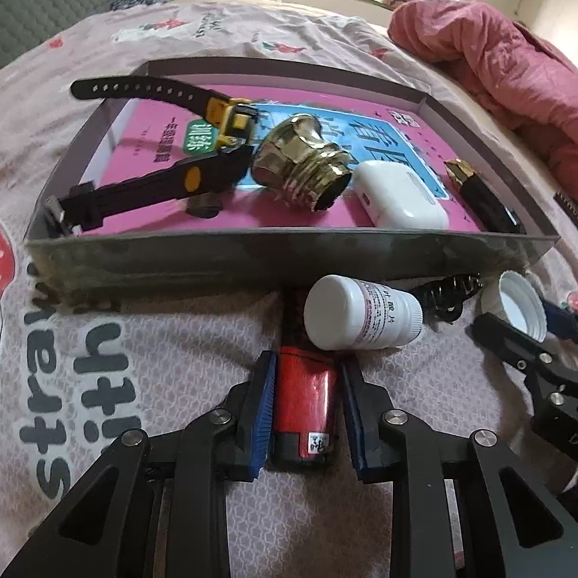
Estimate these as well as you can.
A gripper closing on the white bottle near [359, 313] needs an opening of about 24 millimetres.
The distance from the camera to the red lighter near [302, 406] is 96 millimetres.
